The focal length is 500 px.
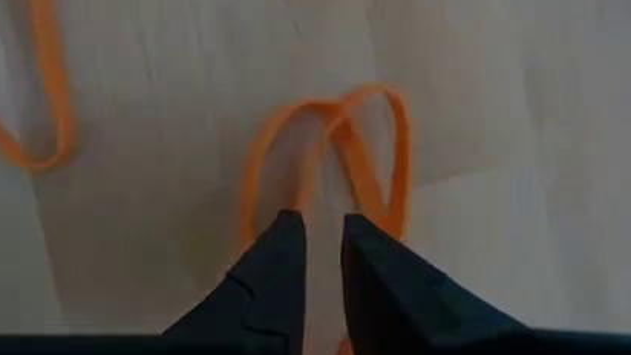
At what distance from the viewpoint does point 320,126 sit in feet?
0.40

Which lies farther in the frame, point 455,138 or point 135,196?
point 455,138

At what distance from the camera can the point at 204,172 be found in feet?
0.38

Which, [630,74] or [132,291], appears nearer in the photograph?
[132,291]

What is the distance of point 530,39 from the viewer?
14.1cm

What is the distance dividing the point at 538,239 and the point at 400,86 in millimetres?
59

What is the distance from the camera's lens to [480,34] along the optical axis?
136 mm

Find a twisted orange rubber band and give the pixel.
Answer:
(334, 156)

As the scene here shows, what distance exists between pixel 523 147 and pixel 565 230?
28 millimetres

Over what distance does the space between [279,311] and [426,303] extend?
19 millimetres

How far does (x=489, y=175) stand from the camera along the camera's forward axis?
0.14 metres

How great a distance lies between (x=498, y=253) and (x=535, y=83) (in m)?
0.05

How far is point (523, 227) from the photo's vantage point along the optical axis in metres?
0.14

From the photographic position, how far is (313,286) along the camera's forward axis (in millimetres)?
124

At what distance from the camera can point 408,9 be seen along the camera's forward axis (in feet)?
0.42

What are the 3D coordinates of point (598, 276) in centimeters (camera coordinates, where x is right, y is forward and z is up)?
(8.1, 15.2, -2.8)

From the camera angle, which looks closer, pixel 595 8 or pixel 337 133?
pixel 337 133

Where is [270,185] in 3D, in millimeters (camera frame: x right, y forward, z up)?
(-11, 120, -2)
